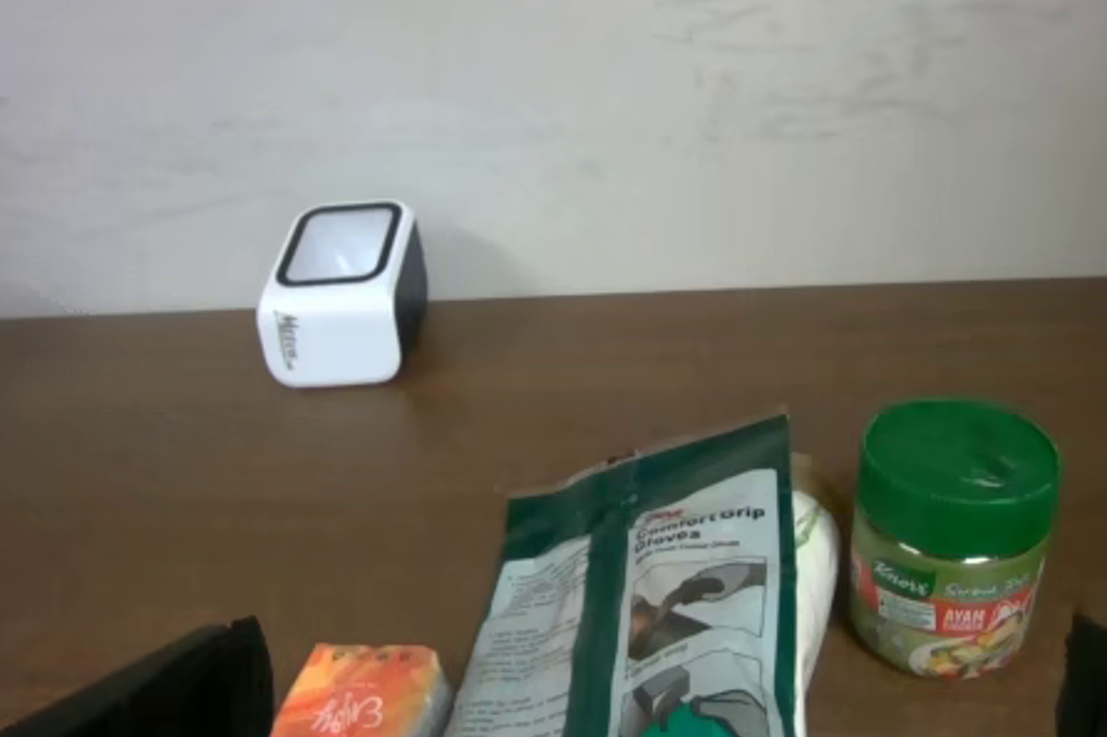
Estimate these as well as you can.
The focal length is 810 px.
To blur out the green-lidded jar for privacy, which half of the image should I blur, left or right?
=> right
To move the view from the green-lidded jar over to the teal plastic packet at (621, 730), should the camera pan left or right?
=> left
In a coordinate system for this image where y increases upward, would the teal plastic packet at (621, 730) get a higher y value than the green-lidded jar?
=> no
